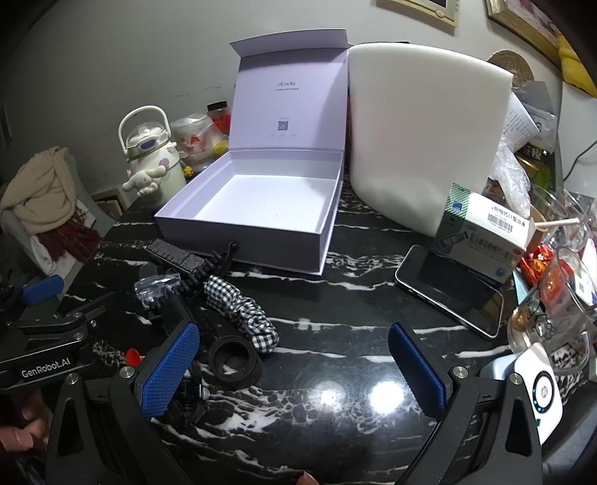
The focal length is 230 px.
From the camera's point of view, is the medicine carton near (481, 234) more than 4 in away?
yes
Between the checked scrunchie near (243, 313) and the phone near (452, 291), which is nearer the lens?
Should be the checked scrunchie.
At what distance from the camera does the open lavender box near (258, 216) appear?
That's 33.5 cm.
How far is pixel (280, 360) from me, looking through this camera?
18.8 cm.
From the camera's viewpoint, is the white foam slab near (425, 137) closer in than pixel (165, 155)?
yes
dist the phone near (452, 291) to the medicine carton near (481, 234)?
Looks like 7.3 cm.
